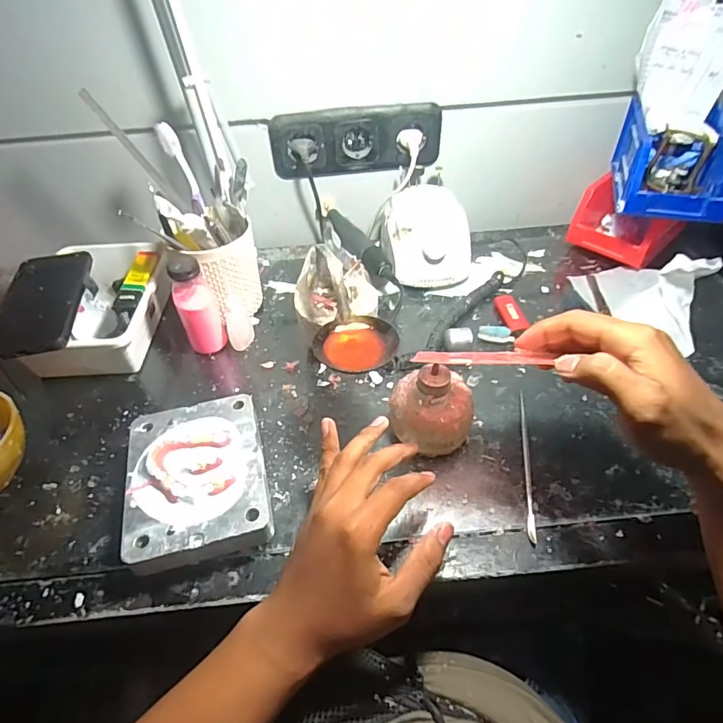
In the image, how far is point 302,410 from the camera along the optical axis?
19.12 inches

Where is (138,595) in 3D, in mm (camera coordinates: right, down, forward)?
(-171, 179, 368)

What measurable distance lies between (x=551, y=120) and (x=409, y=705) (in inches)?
27.06

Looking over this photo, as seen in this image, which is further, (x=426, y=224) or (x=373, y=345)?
(x=426, y=224)

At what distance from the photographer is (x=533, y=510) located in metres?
0.401

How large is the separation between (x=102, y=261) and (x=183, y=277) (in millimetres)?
185

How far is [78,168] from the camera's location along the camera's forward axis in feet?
2.004

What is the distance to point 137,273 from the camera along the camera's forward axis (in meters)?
0.541

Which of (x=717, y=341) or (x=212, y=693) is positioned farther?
(x=717, y=341)

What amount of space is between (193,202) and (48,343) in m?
0.206

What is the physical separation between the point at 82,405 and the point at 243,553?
0.248 meters

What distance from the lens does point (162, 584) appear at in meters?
0.372

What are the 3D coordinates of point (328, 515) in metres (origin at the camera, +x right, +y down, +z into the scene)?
(-0.023, 0.104, 0.326)

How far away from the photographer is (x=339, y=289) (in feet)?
1.394

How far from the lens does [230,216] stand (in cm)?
55.5

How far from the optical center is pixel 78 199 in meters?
0.642

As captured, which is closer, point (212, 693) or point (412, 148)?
point (212, 693)

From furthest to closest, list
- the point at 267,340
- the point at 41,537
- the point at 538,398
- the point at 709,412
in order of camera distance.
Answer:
1. the point at 267,340
2. the point at 538,398
3. the point at 41,537
4. the point at 709,412

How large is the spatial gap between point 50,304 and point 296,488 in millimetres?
324

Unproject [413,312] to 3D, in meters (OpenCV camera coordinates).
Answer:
(0.064, -0.061, 0.592)

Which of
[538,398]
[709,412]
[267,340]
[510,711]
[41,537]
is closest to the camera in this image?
[709,412]

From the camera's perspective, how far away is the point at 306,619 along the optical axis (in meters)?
0.309

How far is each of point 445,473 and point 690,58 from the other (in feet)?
1.775
